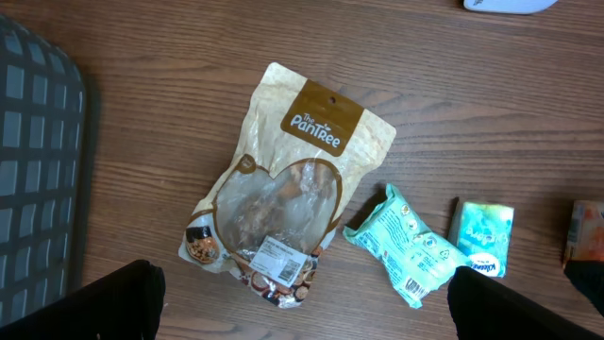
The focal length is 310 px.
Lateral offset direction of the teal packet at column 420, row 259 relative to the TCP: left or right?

Right.

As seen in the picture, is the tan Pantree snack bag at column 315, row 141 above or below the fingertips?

Above.

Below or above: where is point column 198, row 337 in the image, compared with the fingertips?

Below.

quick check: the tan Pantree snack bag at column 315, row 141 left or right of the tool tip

Right.

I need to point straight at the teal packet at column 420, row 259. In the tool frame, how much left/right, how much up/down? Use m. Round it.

0.12 meters to the right, 0.15 meters down.

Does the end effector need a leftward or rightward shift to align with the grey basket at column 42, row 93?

Left.

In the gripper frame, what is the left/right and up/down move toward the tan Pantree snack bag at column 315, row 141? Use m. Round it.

0.01 meters to the right, 0.04 meters down.

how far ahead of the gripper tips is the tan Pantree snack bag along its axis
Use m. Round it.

0.22 meters.

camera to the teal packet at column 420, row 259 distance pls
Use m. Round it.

0.31 meters.

